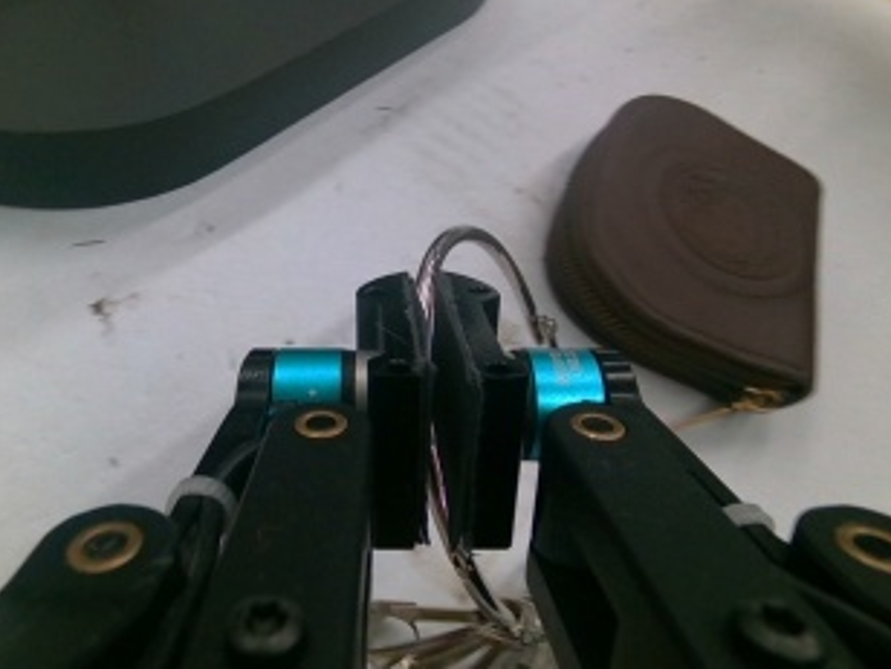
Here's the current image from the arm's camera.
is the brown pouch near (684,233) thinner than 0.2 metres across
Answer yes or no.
yes
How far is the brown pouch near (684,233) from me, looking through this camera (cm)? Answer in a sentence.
Along the camera's viewing axis, the brown pouch near (684,233) is 19.6 centimetres out.
